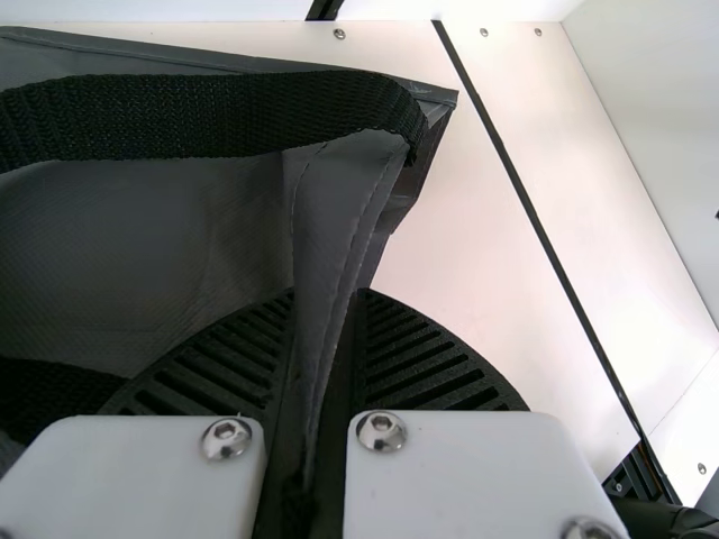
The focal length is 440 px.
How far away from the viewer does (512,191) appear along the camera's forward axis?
1.801ft

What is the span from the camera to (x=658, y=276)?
2.152ft

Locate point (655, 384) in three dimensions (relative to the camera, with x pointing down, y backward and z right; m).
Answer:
(0.162, -0.575, 0.392)

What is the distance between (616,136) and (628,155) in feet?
0.124

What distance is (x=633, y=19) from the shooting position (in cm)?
65.7

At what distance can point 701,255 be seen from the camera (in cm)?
68.1

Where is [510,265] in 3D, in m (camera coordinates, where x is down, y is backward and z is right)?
(0.004, -0.507, 0.175)

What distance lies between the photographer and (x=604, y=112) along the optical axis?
72.3 cm

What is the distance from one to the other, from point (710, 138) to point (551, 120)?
0.742ft

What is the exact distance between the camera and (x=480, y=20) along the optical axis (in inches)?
24.65

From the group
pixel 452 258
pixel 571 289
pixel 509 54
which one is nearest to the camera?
pixel 452 258

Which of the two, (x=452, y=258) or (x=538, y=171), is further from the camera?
(x=538, y=171)

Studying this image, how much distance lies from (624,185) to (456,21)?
0.362 m

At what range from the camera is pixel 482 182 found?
52.6cm

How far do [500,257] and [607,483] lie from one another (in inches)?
10.77

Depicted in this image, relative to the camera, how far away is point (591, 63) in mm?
723

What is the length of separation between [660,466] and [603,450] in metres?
0.106

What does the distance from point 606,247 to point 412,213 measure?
1.073 feet

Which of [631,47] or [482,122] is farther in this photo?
[631,47]

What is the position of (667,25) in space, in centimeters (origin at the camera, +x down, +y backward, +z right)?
(-34.1, -62.4, 44.3)

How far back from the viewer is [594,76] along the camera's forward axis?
725 mm

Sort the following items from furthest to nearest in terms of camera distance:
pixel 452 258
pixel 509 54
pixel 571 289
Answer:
pixel 509 54 > pixel 571 289 > pixel 452 258

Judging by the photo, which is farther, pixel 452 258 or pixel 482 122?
pixel 482 122
